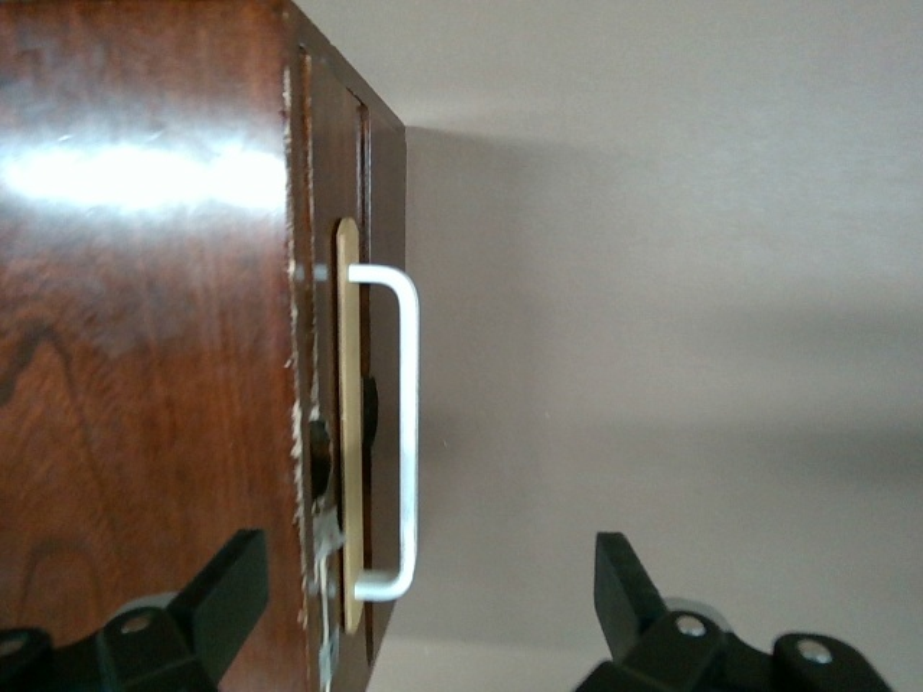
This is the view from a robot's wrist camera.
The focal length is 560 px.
Input: Give the up/down error between the gripper's forward axis and the white U-shaped handle, measured in the wrist camera view. Give it in m.
Output: Down 0.064 m
Input: How far do the fingertips need to slide left or right to match up with the white U-shaped handle? Give it in m.
Output: Left 0.037 m
Input: Could you estimate how far the white U-shaped handle is from the camera? Give it in m.
Output: 0.279 m
